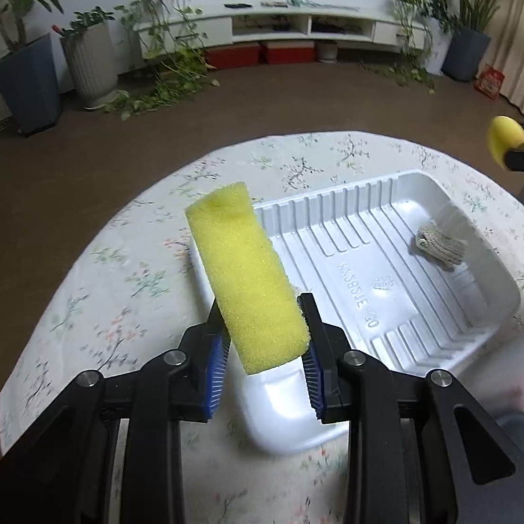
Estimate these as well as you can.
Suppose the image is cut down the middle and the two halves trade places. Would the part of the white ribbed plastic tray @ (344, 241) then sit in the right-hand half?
no
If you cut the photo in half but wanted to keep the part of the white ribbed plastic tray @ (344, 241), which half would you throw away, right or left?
left
